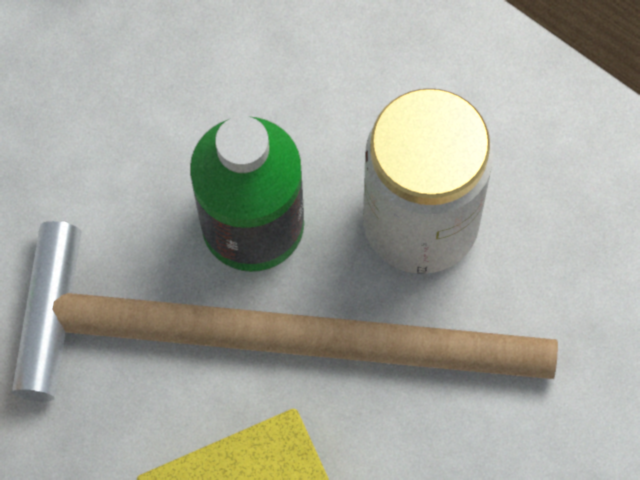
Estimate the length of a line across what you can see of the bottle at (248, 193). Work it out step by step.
Physical span ≈ 6.4 cm
Opposite edges: (195, 197), (302, 190)
Apparent span = √((302 − 195)² + (197 − 190)²) = 107 px
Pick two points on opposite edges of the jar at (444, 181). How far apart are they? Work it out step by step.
Physical span ≈ 7.3 cm
Opposite edges: (364, 178), (488, 183)
Apparent span = √((488 − 364)² + (183 − 178)²) = 124 px
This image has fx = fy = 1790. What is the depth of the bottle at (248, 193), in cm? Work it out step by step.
Distance = focal length × physical span ÷ apparent span = 1790 × 6.4 ÷ 107 = 107.1 cm
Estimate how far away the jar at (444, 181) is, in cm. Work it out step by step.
Distance = focal length × physical span ÷ apparent span = 1790 × 7.3 ÷ 124 = 105.4 cm
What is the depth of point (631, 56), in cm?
157.8
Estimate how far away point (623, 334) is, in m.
1.124
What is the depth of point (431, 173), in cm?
102.3
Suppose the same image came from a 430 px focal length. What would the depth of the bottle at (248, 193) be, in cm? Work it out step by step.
Distance = focal length × physical span ÷ apparent span = 430 × 6.4 ÷ 107 = 25.7 cm
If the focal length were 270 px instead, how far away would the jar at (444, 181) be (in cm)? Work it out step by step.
Distance = focal length × physical span ÷ apparent span = 270 × 7.3 ÷ 124 = 15.9 cm
